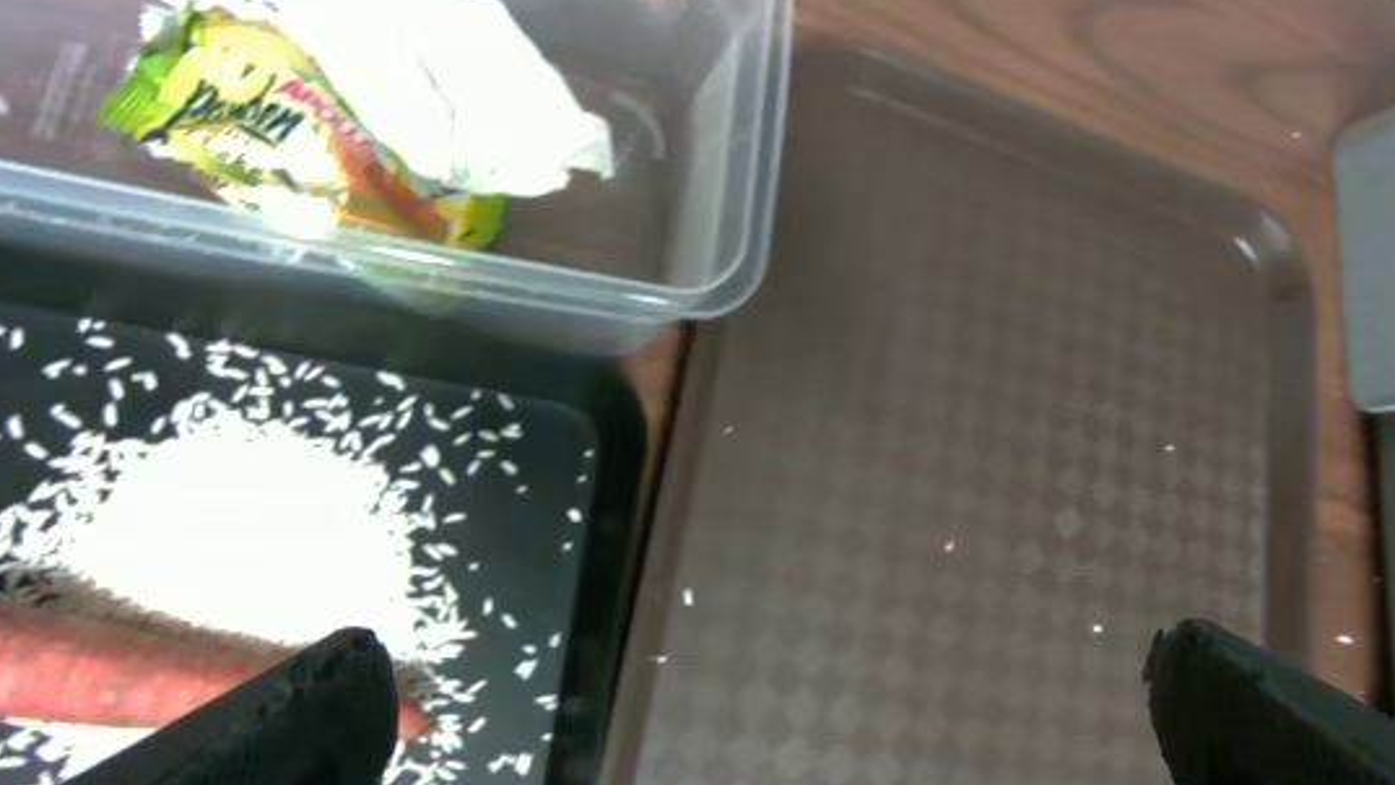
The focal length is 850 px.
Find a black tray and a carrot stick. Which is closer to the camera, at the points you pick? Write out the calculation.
Black tray: pixel (596, 578), depth ≈ 29.2 cm
Carrot stick: pixel (87, 669), depth ≈ 22.2 cm
Depths: 22.2 < 29.2
Closer to the camera: carrot stick
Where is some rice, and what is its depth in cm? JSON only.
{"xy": [216, 515], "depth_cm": 26.1}
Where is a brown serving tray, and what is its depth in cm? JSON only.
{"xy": [1022, 419], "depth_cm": 36.4}
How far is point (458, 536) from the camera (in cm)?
28.3
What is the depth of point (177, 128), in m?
0.23
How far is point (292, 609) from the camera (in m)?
0.26
